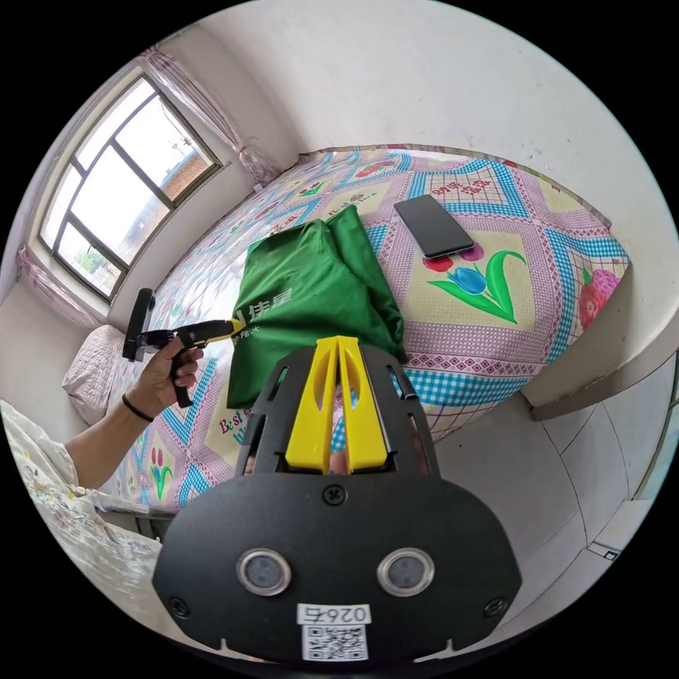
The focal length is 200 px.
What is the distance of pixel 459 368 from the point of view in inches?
9.13

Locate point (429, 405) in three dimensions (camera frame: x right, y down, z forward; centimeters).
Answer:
(11.1, 7.9, 23.1)

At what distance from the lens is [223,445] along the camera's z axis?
0.315 metres

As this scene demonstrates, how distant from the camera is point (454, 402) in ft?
0.741

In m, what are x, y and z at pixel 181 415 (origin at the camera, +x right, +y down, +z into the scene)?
(-0.429, 0.192, 0.408)

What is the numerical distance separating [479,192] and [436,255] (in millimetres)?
289

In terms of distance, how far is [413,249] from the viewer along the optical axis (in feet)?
1.079

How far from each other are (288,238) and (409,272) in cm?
33.5

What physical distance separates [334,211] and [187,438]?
0.739 meters

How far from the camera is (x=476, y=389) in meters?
0.224

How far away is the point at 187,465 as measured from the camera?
33.1 cm

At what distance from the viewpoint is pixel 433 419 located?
233mm

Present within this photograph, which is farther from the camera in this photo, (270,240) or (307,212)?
(307,212)

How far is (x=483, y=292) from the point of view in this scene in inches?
9.75

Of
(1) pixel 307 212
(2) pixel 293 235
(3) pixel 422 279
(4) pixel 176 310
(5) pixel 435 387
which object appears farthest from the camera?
(4) pixel 176 310

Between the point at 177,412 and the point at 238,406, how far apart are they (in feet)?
0.971

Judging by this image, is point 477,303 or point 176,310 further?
point 176,310

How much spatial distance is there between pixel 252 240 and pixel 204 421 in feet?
2.347

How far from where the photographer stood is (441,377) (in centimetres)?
23.7

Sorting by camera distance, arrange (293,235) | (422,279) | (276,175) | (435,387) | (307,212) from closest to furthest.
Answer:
(435,387) < (422,279) < (293,235) < (307,212) < (276,175)

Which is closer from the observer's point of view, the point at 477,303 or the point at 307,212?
the point at 477,303

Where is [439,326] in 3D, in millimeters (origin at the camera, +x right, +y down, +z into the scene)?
(137, -24, 259)

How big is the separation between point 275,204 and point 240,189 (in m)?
1.241
